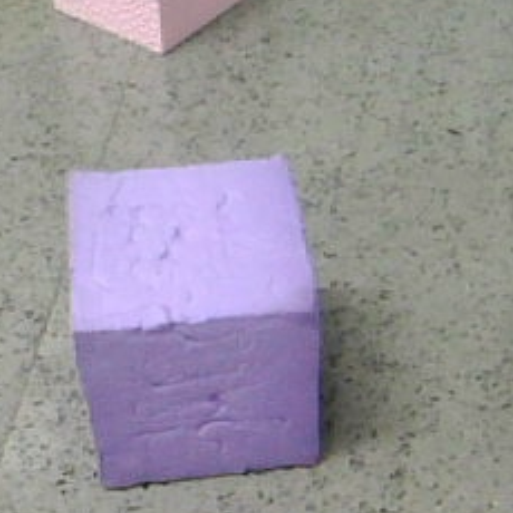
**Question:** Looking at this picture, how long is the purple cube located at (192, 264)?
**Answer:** 3.2 in

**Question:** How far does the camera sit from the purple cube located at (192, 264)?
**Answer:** 10.4 in

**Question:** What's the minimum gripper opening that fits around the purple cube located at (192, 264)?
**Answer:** 2.2 in

